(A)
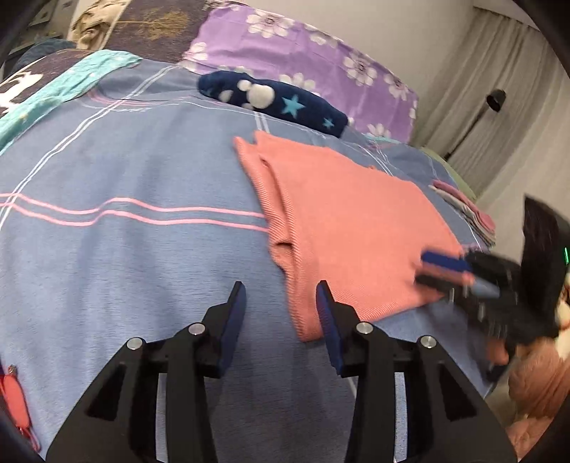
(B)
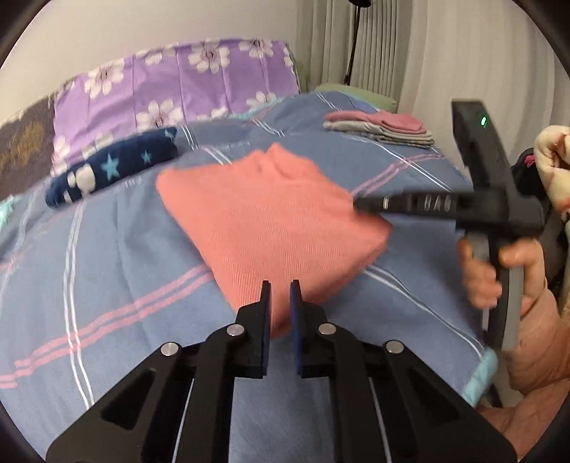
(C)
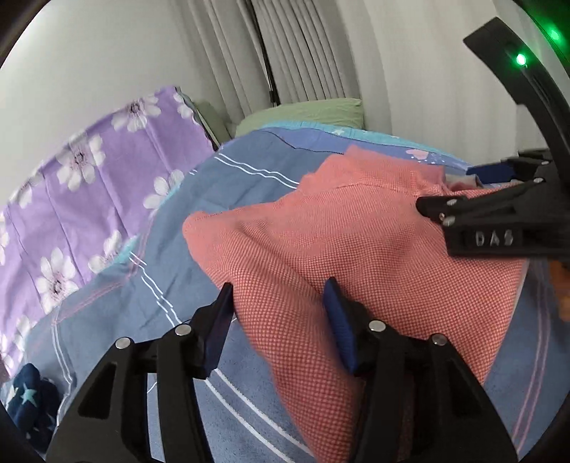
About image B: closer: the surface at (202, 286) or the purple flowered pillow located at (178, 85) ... surface at (202, 286)
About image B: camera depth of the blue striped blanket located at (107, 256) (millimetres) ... 209
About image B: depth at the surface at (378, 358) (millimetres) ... 65
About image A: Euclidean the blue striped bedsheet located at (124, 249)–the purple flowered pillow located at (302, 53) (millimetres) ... 1202
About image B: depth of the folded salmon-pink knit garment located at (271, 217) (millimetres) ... 214
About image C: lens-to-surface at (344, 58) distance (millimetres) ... 509
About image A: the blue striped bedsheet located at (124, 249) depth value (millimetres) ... 115
